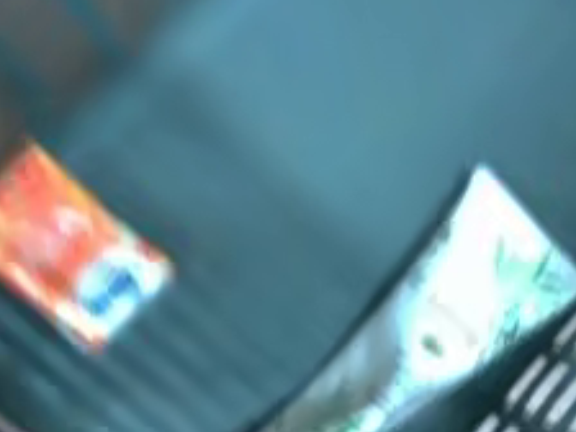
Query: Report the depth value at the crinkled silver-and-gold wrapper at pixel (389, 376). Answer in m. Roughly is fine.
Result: 0.35 metres
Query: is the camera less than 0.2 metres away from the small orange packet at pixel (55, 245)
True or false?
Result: false
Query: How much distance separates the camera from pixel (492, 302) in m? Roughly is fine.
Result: 0.37 metres
